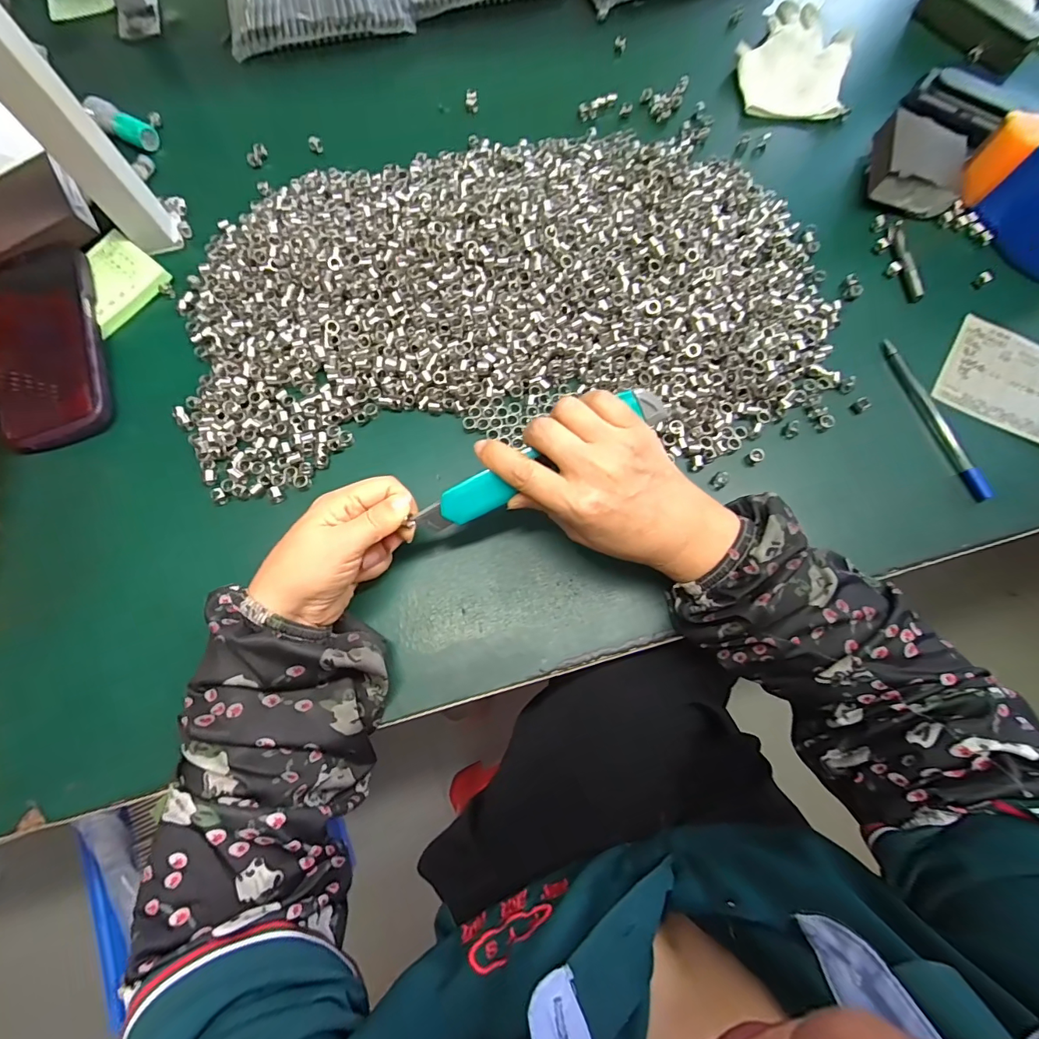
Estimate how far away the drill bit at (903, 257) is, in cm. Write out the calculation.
Opposite edges: (892, 224), (918, 302)
Real size across the line of sight ≈ 6.8 cm
Size in the image = √((918 − 892)² + (302 − 224)²) = 82 px
Focal length ≈ 460 px
Depth = focal length × real size / size in the image = 460 × 6.8 / 82 = 38.1 cm
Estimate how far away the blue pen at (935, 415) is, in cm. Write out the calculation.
Opposite edges: (882, 342), (986, 501)
Real size across the line of sight ≈ 14.3 cm
Size in the image = √((986 − 882)² + (501 − 342)²) = 190 px
Depth = focal length × real size / size in the image = 460 × 14.3 / 190 = 34.6 cm
